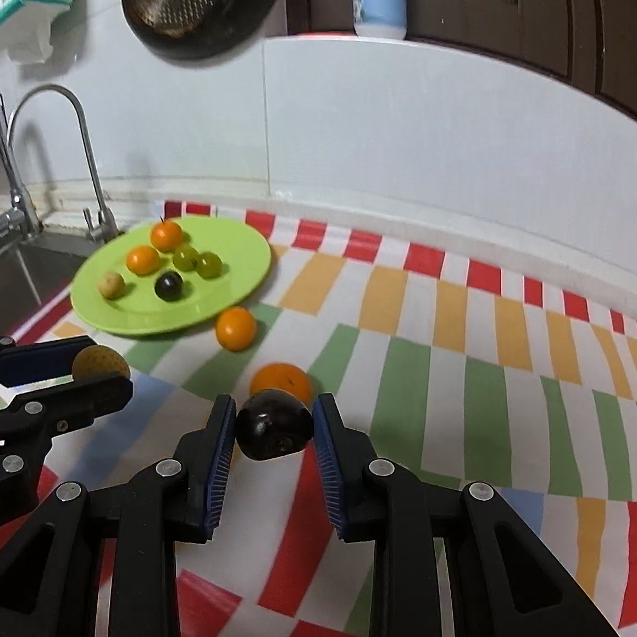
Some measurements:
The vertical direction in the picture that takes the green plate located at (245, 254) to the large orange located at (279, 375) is down.
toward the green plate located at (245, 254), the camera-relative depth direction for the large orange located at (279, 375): farther
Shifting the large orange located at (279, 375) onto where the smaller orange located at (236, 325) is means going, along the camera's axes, 3.2 centimeters left, 2.9 centimeters up and 5.1 centimeters forward.
